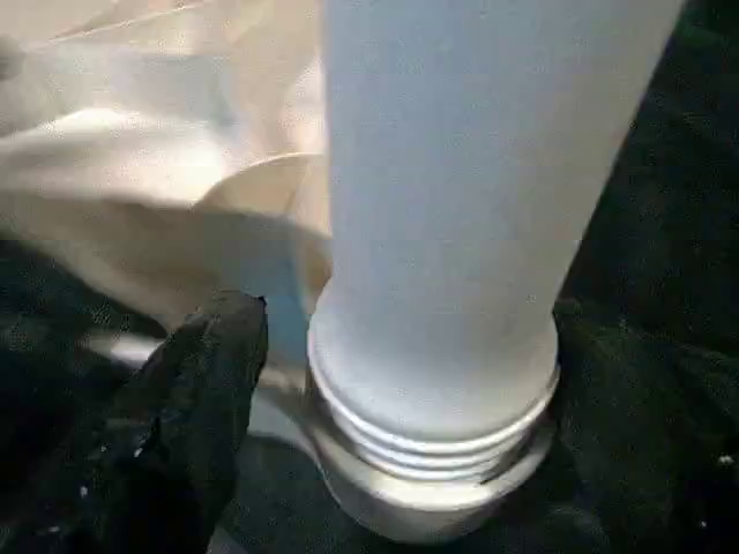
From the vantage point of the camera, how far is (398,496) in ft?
0.277

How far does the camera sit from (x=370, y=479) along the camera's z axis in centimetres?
8.5

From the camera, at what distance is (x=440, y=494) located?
8.5 cm

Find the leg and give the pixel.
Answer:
(461, 209)

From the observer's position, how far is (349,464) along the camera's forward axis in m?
0.086
